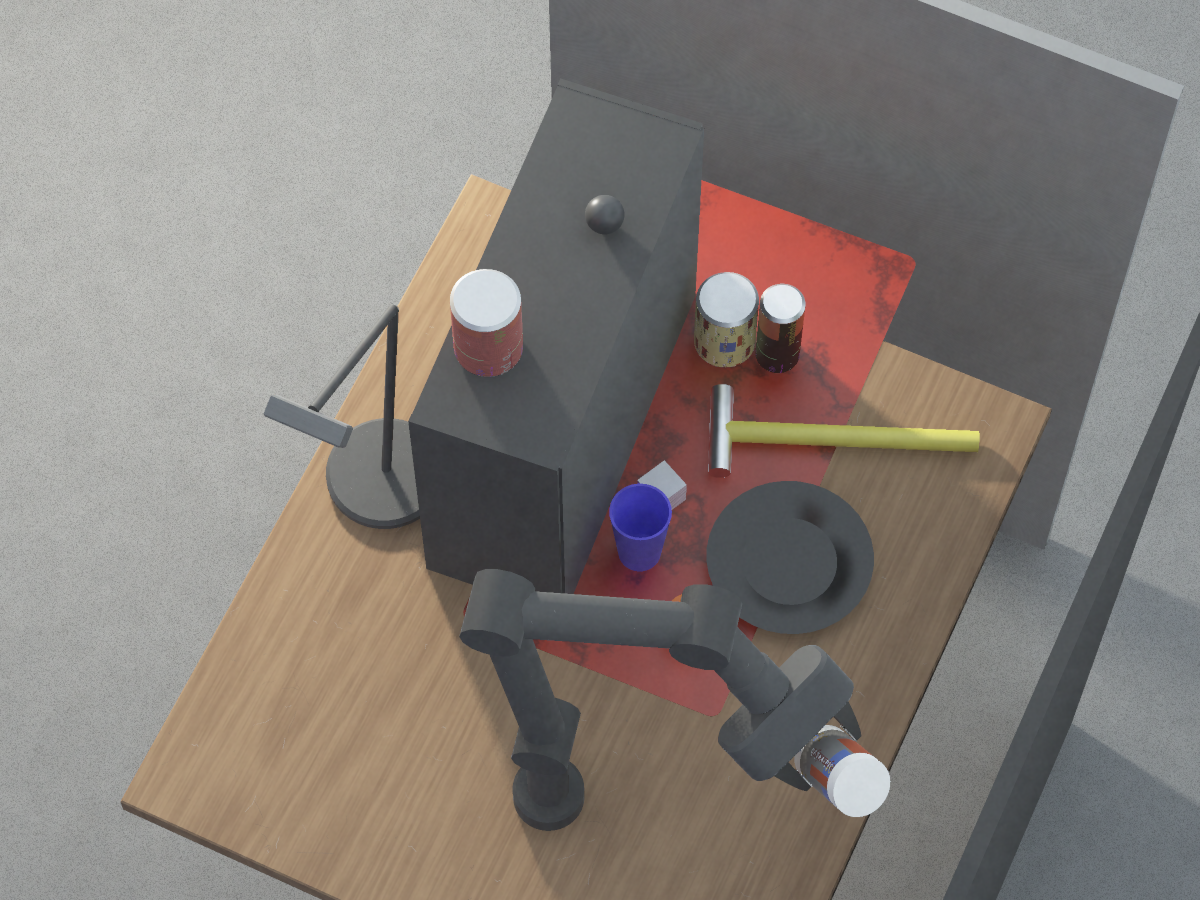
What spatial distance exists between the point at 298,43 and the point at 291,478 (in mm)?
765

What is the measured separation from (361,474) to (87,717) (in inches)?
40.50

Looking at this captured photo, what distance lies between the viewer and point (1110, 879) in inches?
179.30

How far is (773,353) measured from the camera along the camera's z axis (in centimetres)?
384.0

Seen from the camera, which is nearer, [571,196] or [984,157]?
[571,196]

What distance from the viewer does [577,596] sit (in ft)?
10.540

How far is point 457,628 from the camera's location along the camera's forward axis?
3.745m

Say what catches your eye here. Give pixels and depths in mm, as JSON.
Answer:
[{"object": "plate", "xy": [791, 556], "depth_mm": 3779}, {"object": "can", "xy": [780, 328], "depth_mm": 3781}]

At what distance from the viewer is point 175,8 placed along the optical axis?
5191mm

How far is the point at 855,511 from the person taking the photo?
12.434 ft

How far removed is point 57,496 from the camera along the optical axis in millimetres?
4815

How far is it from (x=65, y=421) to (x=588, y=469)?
4.972 ft

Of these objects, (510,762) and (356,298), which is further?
(356,298)

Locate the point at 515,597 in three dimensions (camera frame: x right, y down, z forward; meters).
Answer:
(-0.083, 0.144, 3.180)

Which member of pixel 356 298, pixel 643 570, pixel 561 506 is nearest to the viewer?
pixel 561 506

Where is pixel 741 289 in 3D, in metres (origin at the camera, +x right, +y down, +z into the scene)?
(0.166, -0.188, 3.813)

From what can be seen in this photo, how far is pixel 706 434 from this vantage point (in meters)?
3.853

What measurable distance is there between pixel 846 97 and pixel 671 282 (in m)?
0.404
